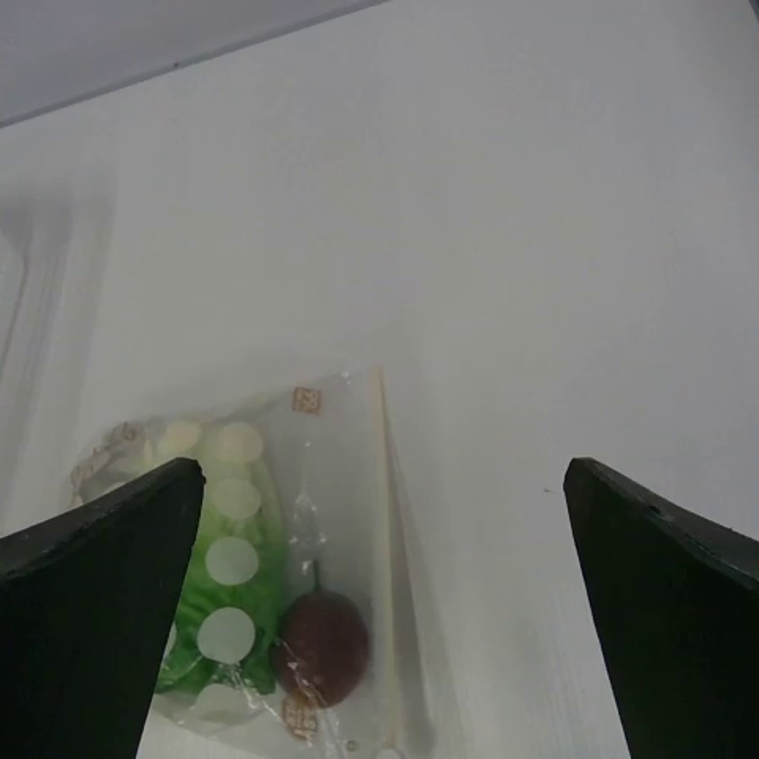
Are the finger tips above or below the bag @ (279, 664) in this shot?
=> above
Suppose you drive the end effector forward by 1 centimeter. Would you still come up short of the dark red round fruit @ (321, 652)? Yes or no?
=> yes
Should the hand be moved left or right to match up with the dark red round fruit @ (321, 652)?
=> left
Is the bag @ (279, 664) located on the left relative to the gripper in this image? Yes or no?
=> yes
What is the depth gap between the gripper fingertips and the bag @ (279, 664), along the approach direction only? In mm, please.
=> 20 millimeters
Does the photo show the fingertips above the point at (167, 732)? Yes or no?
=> yes
